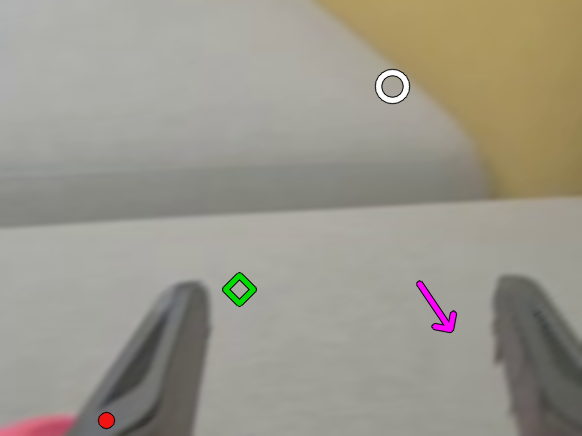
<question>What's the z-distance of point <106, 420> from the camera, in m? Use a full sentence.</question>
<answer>From the lens, point <106, 420> is about 0.080 m away.</answer>
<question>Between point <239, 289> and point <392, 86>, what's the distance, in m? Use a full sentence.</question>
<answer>The distance separating point <239, 289> and point <392, 86> is roughly 0.451 m.</answer>
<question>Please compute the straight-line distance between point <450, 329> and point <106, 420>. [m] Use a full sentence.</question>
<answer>A straight line from point <450, 329> to point <106, 420> would be 0.266 m long.</answer>
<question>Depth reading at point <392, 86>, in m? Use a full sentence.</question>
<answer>The distance from the camera to point <392, 86> is 0.747 m.</answer>
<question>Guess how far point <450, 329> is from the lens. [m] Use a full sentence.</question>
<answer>Point <450, 329> lies at roughly 0.327 m from the camera.</answer>
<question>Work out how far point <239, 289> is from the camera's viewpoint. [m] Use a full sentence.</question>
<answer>The range from the camera to point <239, 289> is 0.349 m.</answer>
